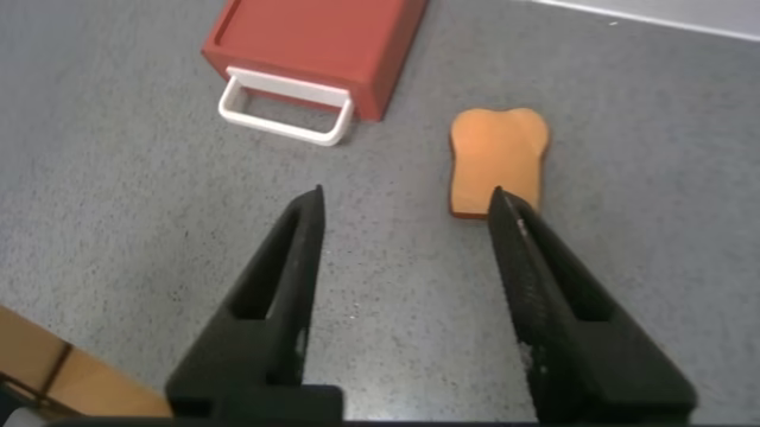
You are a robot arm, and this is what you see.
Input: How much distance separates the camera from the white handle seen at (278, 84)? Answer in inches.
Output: 16.3in
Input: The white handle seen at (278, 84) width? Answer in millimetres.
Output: 59mm
